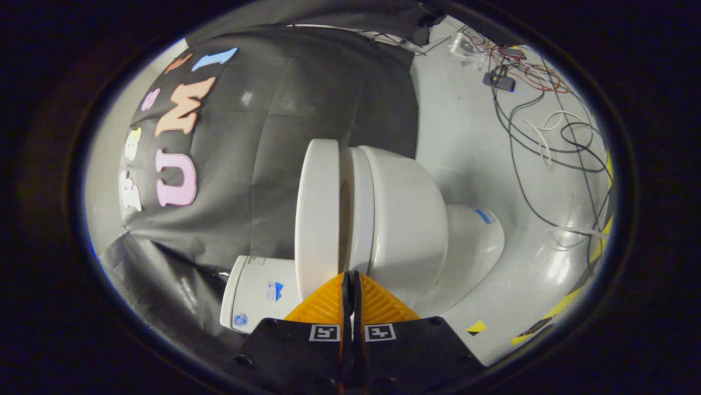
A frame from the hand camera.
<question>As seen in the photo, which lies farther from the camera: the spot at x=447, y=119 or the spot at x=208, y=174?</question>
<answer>the spot at x=208, y=174</answer>
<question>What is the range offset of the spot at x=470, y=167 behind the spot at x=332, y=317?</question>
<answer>approximately 12.4 inches</answer>
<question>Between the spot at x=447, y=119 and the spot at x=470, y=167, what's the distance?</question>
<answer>approximately 9.8 inches</answer>
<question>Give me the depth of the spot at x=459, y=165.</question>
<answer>approximately 17.3 inches</answer>
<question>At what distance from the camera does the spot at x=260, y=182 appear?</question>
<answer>approximately 25.2 inches</answer>
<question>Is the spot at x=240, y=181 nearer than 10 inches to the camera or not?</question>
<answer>no</answer>
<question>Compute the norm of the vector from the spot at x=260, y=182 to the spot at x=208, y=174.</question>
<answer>approximately 11.0 inches</answer>
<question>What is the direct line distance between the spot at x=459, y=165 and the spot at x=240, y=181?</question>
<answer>approximately 30.5 inches</answer>
